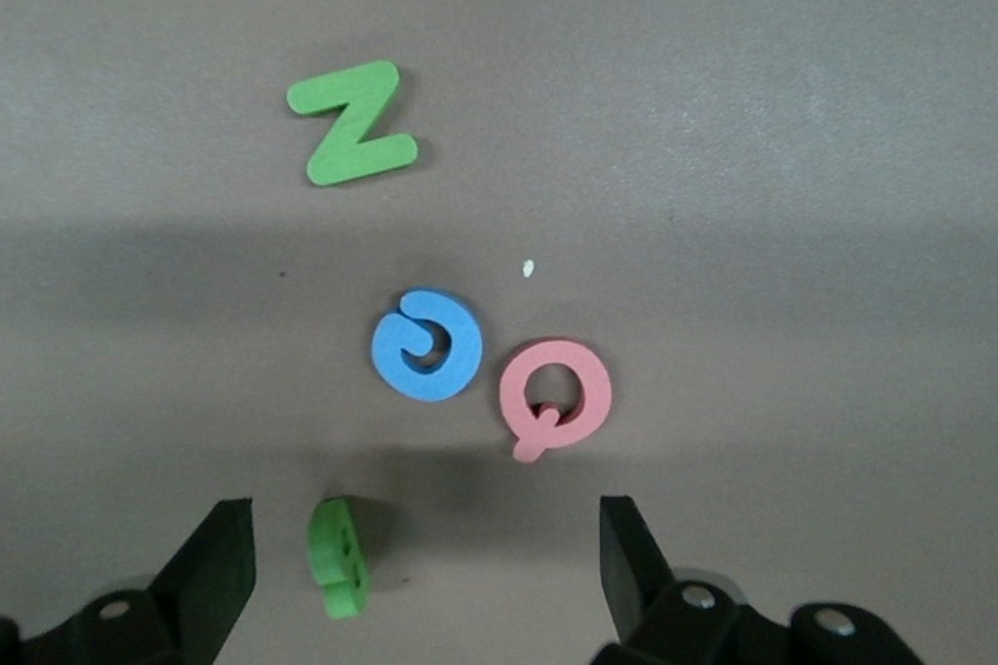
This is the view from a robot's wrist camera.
The small green letter at (337,552) is positioned to the gripper's left.
To bring the tool in line with the green Z-shaped letter at (352,122), nudge it left.
From the fingertips, the distance to the blue round letter at (427,345) comes to 4.6 centimetres.
Counting only the direction the gripper points, the small green letter at (337,552) is ahead of the jaw tips by 1.2 centimetres.
Measured along the approach axis, the fingertips are short of the green Z-shaped letter at (352,122) by 2.6 centimetres.
